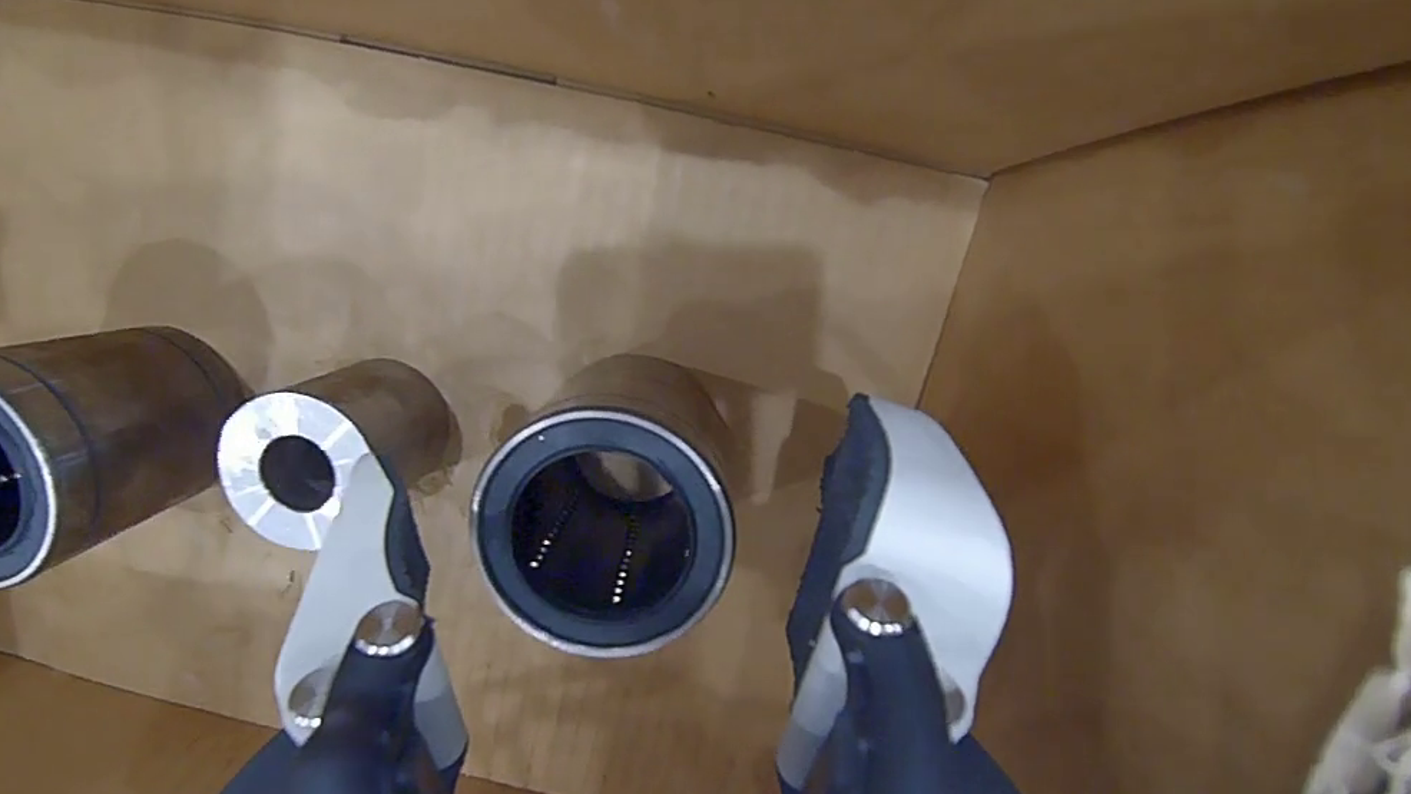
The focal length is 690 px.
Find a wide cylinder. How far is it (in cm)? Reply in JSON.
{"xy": [603, 512], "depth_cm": 17.5}
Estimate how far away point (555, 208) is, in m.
0.179
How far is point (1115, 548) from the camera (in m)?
0.099
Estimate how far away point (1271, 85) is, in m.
0.078
